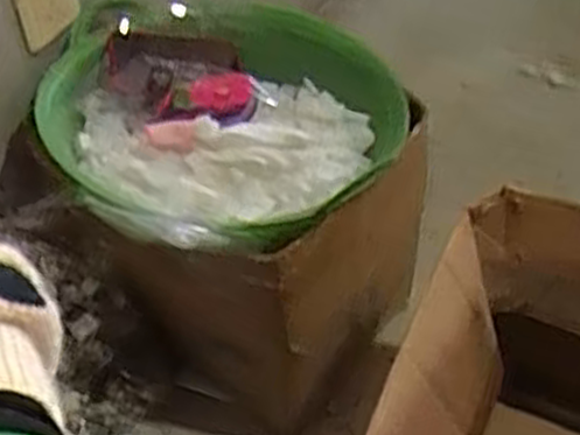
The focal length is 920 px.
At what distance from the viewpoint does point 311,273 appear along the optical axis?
0.875 m

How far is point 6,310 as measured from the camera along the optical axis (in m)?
0.299

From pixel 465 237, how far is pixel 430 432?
209 mm

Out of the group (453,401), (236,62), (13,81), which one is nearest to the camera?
(453,401)

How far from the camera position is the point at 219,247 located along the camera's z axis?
0.829 m

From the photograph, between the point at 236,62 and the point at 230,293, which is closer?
the point at 230,293

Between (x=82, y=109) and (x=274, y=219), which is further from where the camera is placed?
(x=82, y=109)

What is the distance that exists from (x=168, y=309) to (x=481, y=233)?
1.158 ft

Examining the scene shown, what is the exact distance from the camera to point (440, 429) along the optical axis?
819mm

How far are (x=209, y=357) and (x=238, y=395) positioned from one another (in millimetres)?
85

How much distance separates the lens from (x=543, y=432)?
1063 mm

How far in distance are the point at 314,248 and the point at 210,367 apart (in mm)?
280

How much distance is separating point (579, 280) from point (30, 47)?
0.638 meters

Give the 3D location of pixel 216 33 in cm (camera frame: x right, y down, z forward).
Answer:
(-8.9, -22.2, 111.6)

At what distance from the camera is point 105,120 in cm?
104.7

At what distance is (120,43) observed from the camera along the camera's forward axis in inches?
41.44

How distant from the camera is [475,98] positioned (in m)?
1.474

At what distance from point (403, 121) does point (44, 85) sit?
0.400 m

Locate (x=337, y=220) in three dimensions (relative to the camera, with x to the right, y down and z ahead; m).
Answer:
(0.045, 0.003, 0.867)

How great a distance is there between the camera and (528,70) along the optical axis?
4.955 feet

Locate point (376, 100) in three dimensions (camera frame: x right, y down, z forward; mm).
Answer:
(98, -132, 1051)

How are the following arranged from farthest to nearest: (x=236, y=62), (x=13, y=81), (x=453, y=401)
1. (x=236, y=62)
2. (x=13, y=81)
3. (x=453, y=401)
